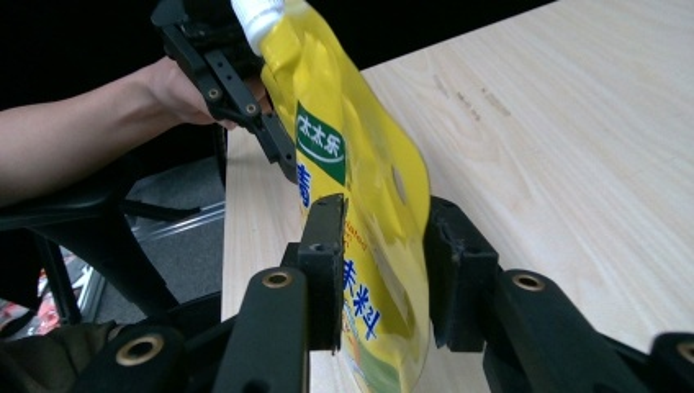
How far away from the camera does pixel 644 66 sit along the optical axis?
32.6 centimetres

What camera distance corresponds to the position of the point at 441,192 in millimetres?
300

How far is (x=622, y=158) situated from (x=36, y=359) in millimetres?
546

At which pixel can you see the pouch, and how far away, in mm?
(360, 179), 94 mm

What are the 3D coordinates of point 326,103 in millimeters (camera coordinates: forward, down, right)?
(102, -27, -6)

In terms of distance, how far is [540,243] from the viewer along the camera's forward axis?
24.8cm

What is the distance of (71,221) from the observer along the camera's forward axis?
0.415m

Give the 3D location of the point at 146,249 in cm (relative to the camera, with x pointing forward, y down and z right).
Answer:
(131.1, 19.3, -73.9)

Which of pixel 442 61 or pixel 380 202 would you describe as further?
pixel 442 61

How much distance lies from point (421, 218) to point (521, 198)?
0.217 meters

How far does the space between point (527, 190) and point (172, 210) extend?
1314mm

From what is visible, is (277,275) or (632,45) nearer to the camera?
(277,275)

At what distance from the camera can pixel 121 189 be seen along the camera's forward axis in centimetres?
37.9

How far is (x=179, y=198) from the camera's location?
55.49 inches

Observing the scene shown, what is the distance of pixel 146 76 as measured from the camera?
291 mm

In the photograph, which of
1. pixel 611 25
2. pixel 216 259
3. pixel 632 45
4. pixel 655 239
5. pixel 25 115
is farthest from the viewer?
pixel 216 259

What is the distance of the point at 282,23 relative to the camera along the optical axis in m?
0.112

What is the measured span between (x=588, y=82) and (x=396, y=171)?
1.107 ft
